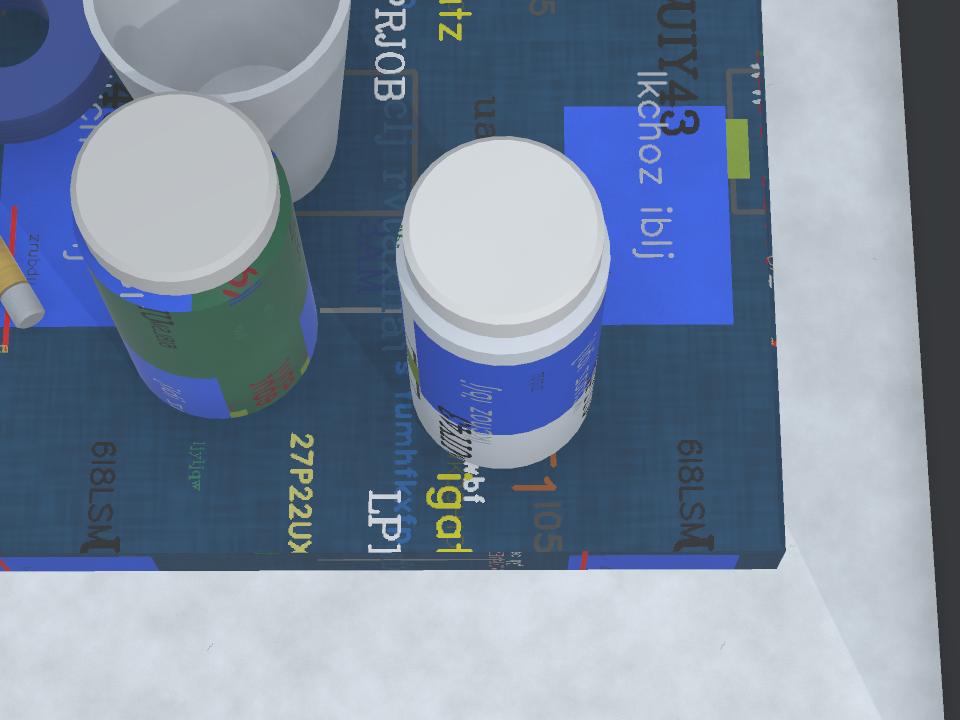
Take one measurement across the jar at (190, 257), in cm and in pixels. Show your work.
Actual size ≈ 6.2 cm
Edges: (103, 299), (293, 208)
Size in the image = √((293 - 103)² + (299 - 208)²) = 211 px
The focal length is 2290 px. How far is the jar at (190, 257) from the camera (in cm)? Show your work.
Distance from the camera = focal length · actual size / size in the image = 2290 · 6.2 / 211 = 67.3 cm
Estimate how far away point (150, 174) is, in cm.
64.2
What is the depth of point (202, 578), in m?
1.67
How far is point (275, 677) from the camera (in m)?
1.64
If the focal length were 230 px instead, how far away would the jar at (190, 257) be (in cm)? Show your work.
Distance from the camera = focal length · actual size / size in the image = 230 · 6.2 / 211 = 6.8 cm
